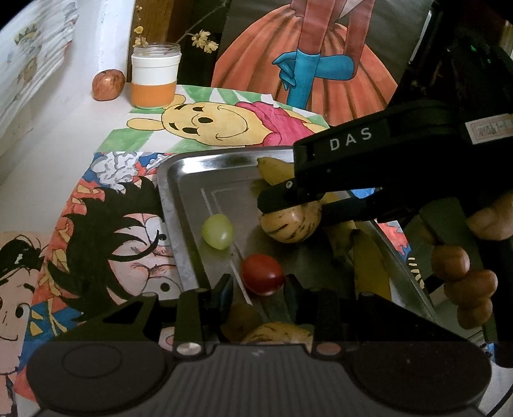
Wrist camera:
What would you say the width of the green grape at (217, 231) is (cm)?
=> 2.6 centimetres
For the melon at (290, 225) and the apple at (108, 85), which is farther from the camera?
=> The apple
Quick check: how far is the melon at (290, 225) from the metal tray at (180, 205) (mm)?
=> 101 millimetres
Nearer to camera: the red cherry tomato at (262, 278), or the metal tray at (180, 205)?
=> The red cherry tomato
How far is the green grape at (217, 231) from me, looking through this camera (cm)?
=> 18.1 centimetres
